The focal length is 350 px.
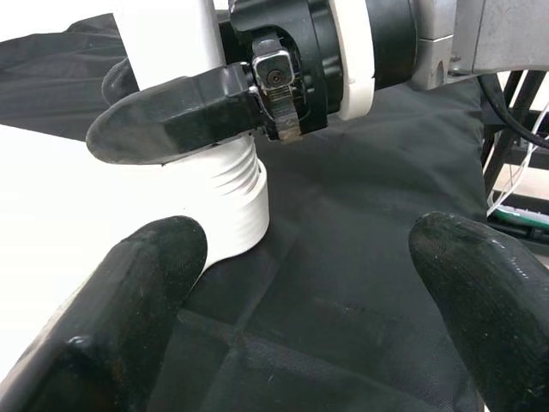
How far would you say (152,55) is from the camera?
0.341 feet

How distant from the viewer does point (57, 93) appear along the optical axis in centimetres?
33.6

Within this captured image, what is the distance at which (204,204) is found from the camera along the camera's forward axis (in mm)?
152

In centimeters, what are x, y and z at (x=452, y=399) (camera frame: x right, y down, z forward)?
(6.3, 6.9, 12.3)

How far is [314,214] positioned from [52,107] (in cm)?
26.6

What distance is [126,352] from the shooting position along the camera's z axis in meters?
0.058

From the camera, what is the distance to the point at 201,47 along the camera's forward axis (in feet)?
0.347

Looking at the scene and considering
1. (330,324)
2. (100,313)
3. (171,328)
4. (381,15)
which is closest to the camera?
(100,313)

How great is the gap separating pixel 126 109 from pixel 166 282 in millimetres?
61

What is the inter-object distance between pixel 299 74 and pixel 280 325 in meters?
0.102

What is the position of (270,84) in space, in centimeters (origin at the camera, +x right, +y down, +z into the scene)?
(-0.2, -3.9, 11.2)

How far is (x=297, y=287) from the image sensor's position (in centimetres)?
16.4

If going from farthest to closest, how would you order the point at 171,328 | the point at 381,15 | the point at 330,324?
the point at 330,324
the point at 381,15
the point at 171,328

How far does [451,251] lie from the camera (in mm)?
80

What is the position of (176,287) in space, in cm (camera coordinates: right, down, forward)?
(-2.3, 1.8, 7.8)

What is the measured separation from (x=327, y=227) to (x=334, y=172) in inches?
1.97

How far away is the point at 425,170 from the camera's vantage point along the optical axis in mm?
221

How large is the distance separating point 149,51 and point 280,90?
0.137 ft

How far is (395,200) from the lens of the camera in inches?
7.96

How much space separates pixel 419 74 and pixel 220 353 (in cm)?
13.3

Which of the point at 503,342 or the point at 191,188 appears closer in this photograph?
the point at 503,342

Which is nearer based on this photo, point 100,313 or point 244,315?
point 100,313

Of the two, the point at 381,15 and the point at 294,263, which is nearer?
the point at 381,15
